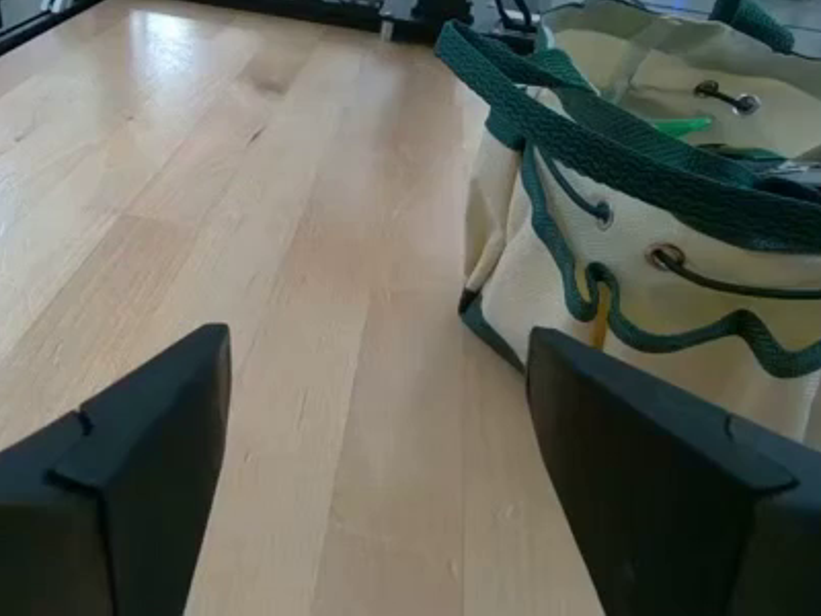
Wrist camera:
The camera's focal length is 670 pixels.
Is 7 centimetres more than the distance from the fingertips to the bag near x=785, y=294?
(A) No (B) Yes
(A)
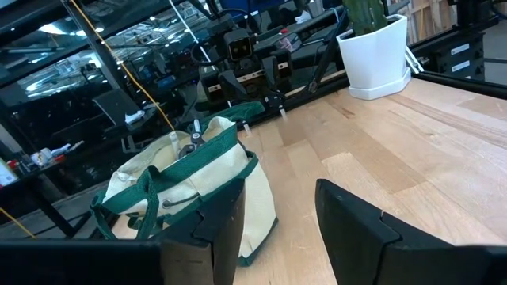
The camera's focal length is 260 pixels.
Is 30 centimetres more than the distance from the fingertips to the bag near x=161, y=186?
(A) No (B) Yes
(B)
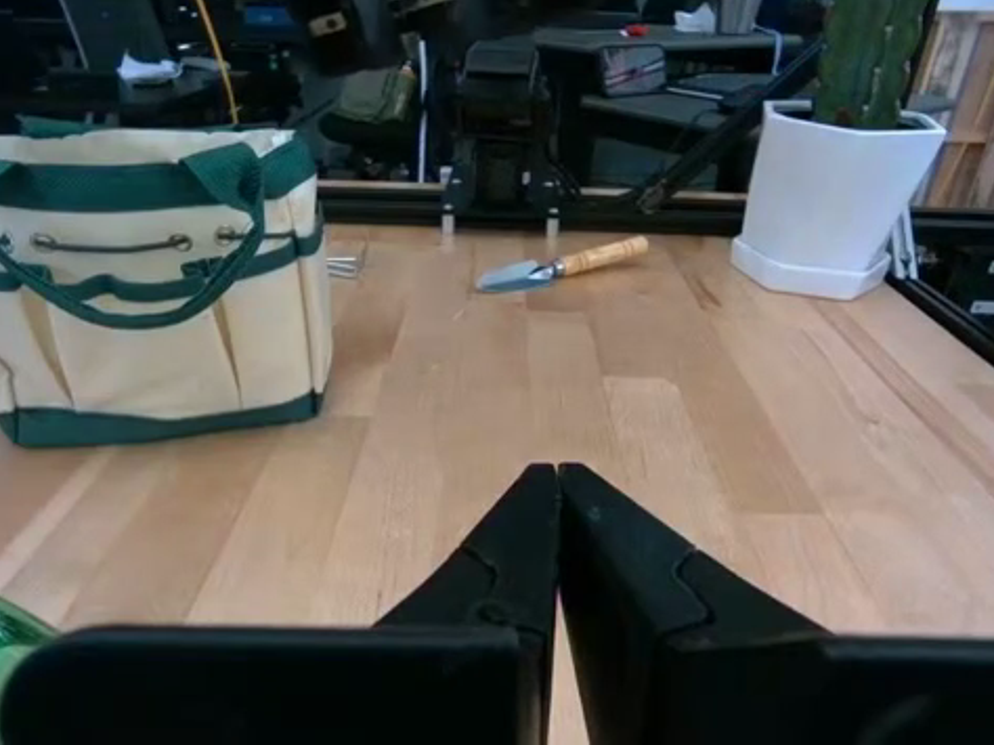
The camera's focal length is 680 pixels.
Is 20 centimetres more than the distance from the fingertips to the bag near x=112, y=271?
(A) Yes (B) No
(B)
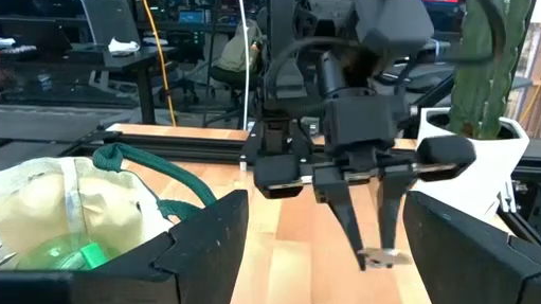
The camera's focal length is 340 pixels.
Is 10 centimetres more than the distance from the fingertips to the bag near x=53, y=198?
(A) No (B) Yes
(A)
